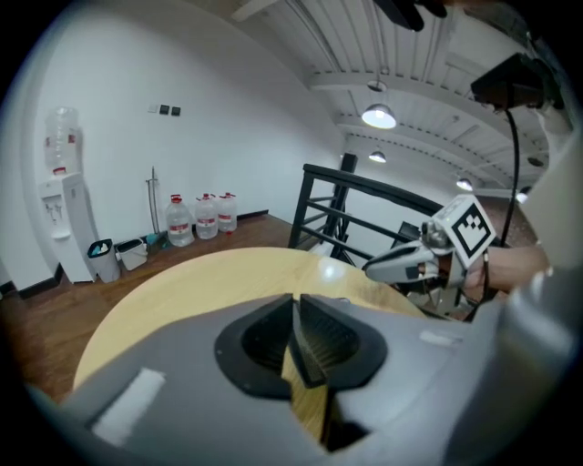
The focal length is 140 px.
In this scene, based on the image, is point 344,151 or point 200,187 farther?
point 344,151

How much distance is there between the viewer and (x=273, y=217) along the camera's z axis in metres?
2.638

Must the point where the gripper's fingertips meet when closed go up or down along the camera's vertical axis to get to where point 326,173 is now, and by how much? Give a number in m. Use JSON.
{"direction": "up", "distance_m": 0.375}

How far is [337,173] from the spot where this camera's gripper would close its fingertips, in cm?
73.3

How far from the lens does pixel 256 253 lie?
0.992 feet

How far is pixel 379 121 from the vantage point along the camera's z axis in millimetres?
1529

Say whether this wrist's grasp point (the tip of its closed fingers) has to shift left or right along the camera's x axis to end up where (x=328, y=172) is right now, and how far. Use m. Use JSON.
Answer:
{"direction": "right", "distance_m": 0.191}

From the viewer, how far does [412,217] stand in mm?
4446

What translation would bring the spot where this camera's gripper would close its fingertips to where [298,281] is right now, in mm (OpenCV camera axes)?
(2, 45, 141)

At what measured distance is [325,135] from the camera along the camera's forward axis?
3.302 meters

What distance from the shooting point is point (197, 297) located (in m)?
0.176

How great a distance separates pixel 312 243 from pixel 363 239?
4.169m

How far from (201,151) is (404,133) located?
4.684 metres

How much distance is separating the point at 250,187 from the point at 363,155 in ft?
16.712

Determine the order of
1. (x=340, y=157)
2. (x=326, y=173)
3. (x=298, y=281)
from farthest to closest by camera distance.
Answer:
(x=340, y=157)
(x=326, y=173)
(x=298, y=281)

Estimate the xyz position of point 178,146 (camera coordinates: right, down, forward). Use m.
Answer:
(-1.131, -0.833, 1.007)

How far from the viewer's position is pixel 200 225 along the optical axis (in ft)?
4.663

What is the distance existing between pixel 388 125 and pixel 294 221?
2.148m

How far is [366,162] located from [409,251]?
6.109 meters

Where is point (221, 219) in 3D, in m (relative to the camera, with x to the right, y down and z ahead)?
(-0.910, -0.128, 1.646)

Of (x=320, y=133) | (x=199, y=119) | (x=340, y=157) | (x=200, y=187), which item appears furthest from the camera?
(x=340, y=157)

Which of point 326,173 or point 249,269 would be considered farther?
point 326,173

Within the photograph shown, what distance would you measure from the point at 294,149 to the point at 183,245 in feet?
8.260

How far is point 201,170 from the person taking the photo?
132.6 centimetres

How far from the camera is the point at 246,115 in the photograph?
142.8 cm

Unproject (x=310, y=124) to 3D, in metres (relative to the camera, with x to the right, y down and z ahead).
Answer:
(0.376, -2.316, 2.572)
